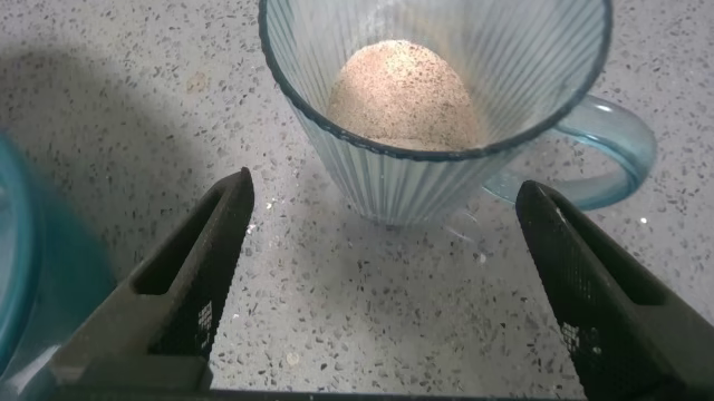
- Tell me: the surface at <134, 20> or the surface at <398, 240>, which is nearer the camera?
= surface at <398, 240>
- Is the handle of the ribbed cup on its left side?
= No, the ribbed cup's handle is on its right side.
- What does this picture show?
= A clear bluish ribbed cup with light brown powdery contents sits on a speckled surface in front of an open black gripper, with part of a teal container at the left edge.
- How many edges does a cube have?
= Twelve edges
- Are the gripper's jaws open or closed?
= The gripper is open, with a wide gap between its two black fingers.
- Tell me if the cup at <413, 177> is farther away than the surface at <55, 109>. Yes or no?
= no
